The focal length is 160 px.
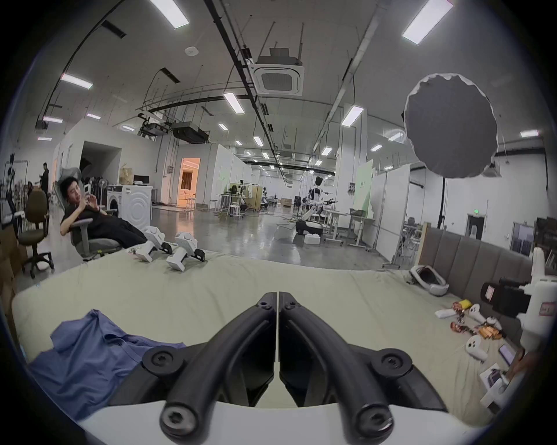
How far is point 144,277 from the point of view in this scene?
0.519 metres

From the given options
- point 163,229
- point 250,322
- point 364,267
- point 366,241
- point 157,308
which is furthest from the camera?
point 366,241

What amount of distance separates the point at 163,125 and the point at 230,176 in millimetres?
3972

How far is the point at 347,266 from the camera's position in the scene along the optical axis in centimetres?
231.6

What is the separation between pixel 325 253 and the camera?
293.9 centimetres

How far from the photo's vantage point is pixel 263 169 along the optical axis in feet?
23.530

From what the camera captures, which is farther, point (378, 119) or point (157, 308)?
point (378, 119)

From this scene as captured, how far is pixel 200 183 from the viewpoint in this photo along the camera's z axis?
21.367 feet

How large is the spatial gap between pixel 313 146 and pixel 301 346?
27.239ft

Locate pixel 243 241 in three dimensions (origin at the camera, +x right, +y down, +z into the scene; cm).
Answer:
(-69.3, 35.5, 321.1)

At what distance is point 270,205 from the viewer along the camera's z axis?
23.326 ft

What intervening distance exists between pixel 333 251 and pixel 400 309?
8.830 ft

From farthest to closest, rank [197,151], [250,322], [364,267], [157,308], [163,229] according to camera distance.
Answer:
1. [197,151]
2. [163,229]
3. [364,267]
4. [157,308]
5. [250,322]

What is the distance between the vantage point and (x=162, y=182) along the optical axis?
577.3cm

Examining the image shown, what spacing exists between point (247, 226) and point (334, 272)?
3.850m

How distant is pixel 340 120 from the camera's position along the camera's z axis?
5.511 metres

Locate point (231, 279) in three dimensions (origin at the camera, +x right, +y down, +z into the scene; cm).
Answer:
(-21.0, 25.0, 68.3)

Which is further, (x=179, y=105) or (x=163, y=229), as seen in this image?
(x=179, y=105)

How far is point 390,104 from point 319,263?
19.355ft

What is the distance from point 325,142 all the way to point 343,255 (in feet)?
18.682

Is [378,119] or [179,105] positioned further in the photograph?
[378,119]

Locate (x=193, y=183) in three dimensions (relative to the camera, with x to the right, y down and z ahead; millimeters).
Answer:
(-3801, -1802, 6632)

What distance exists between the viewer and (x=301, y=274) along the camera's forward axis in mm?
835
